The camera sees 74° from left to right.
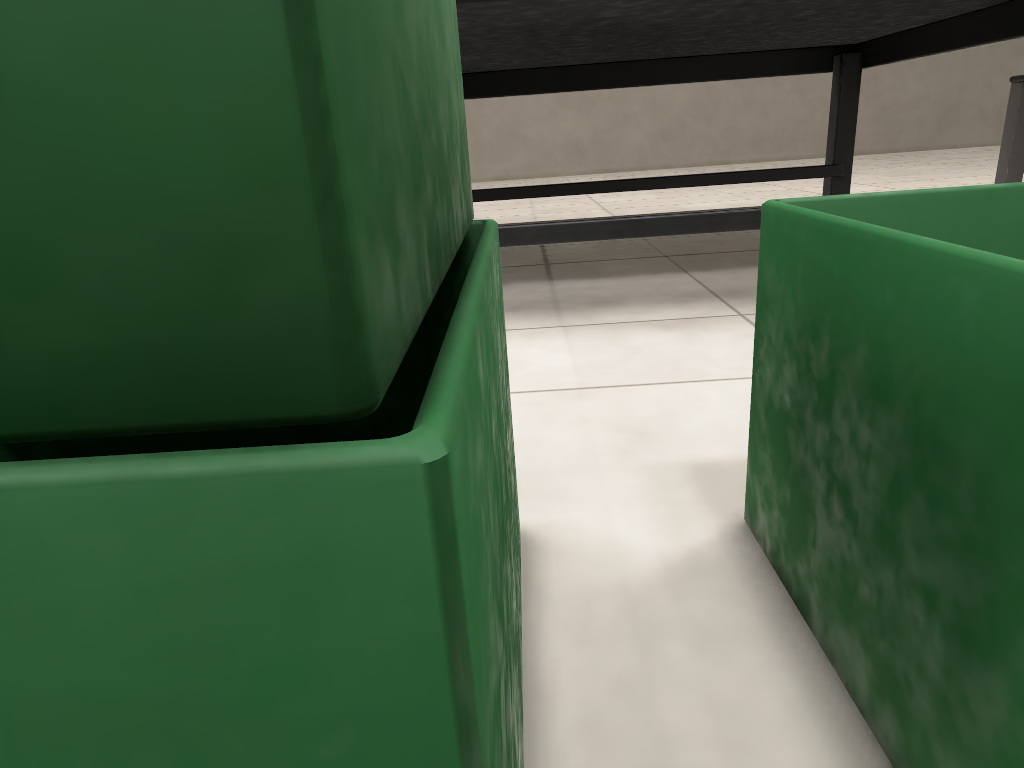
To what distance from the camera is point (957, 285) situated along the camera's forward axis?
42.9 cm

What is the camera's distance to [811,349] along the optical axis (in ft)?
2.153

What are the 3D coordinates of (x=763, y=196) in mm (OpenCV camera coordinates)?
(1781, -1328, 4789)

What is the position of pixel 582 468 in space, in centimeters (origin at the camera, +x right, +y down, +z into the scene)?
(11.3, 13.6, 108.7)

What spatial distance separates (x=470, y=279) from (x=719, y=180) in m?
3.205

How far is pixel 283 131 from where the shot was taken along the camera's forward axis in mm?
189

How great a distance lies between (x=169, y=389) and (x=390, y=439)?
0.073 meters

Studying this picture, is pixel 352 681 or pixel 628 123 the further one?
pixel 628 123

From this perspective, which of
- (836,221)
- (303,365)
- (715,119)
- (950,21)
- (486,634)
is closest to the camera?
(303,365)

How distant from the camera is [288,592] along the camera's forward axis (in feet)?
0.712

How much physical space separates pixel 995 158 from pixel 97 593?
8390mm

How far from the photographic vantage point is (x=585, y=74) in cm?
327.5

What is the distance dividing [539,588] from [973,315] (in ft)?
1.787

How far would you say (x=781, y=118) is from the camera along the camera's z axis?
8546mm

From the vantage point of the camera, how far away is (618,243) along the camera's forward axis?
10.613 ft

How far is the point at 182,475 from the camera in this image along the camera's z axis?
20.4cm

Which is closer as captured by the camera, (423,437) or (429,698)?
(423,437)

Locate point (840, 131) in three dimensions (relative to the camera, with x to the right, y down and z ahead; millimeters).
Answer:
(1586, -1219, 3265)

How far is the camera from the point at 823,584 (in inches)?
26.09

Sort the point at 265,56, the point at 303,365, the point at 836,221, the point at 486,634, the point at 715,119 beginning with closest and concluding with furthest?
the point at 265,56 < the point at 303,365 < the point at 486,634 < the point at 836,221 < the point at 715,119

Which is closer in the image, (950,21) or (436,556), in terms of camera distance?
(436,556)

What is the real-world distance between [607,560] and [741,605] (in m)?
0.168

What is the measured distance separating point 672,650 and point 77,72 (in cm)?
68.6
